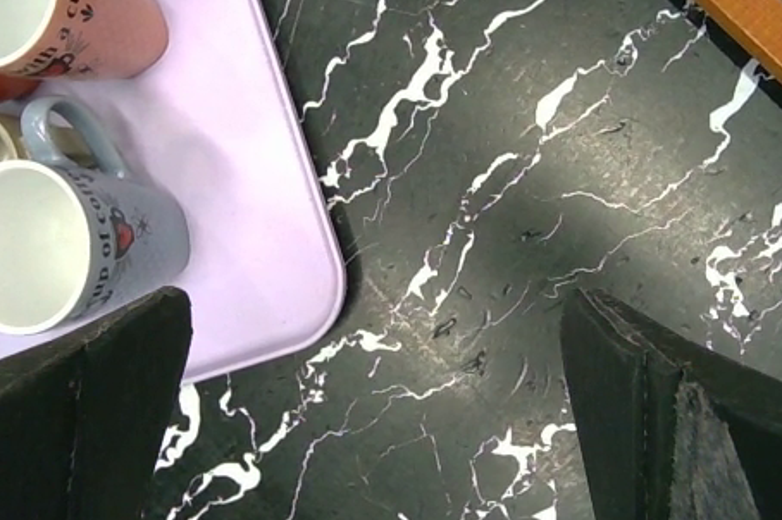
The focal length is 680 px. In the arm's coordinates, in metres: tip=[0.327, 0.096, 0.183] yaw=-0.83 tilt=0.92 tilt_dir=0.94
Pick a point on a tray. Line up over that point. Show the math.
Tray: at (205, 123)
Spot straight below the gripper: (477, 265)
Gap right in the image ≈ -0.135 m
Gap up in the image ≈ 0.070 m
Image right, in the arm's axes = (cos(yaw), sin(yaw)) = (cos(-0.83), sin(-0.83)) = (0.675, -0.738)
Image up, in the arm's axes = (-sin(yaw), cos(yaw)) = (0.738, 0.675)
Move = gap right × image right + gap up × image up = -0.135 × (0.675, -0.738) + 0.070 × (0.738, 0.675) = (-0.039, 0.147) m
New position = tip + move = (0.327, 0.096) + (-0.039, 0.147) = (0.288, 0.243) m
Length of the move = √((-0.039)² + 0.147²) = 0.152 m
Lined up already (within 0.02 m)? 0.152 ≥ 0.02, so no
